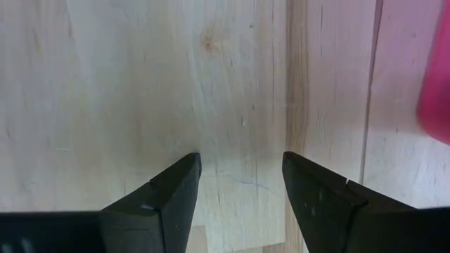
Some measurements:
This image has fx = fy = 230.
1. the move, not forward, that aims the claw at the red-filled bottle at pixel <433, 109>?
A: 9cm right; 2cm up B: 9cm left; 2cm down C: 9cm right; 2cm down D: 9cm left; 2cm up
A
